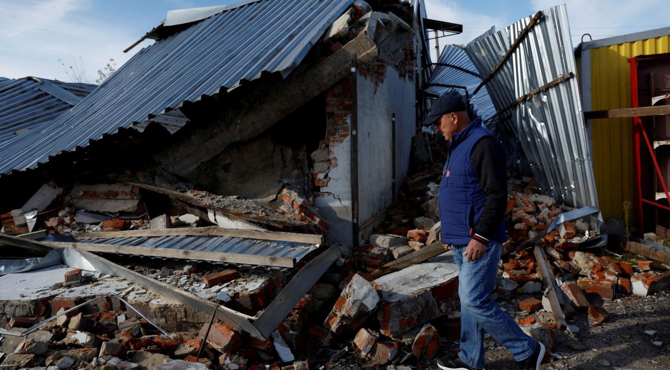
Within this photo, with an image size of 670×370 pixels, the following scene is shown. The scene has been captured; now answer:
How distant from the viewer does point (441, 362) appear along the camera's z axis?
9.89 feet

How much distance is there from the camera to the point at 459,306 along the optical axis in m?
3.97

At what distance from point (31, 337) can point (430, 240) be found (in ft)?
12.9

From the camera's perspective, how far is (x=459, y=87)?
12914mm

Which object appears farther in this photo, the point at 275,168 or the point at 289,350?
the point at 275,168

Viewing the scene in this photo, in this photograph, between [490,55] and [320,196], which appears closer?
[320,196]

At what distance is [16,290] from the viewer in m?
3.76

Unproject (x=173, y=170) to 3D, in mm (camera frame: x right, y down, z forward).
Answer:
(-2092, -188, 5438)

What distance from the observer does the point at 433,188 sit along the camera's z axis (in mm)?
7152

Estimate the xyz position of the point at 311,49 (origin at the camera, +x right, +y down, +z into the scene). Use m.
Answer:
(-0.28, -1.59, 4.93)

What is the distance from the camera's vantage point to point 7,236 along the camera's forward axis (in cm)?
442

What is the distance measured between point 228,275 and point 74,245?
191cm

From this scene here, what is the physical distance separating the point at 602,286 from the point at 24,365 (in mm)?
5049

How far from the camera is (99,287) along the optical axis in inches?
149

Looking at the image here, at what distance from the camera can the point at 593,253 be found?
536 centimetres

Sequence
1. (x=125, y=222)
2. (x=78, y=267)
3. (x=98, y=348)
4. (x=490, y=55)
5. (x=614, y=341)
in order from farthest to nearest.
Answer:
(x=490, y=55)
(x=125, y=222)
(x=78, y=267)
(x=614, y=341)
(x=98, y=348)

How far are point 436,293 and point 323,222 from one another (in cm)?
192

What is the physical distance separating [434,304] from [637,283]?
2.39 meters

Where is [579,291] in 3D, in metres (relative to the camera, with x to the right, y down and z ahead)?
(2.39, 1.05, 4.12)

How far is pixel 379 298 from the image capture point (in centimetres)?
354

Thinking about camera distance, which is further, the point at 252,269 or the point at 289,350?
the point at 252,269

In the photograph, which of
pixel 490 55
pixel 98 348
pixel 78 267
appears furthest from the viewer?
pixel 490 55

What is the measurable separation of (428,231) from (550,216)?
6.02 ft
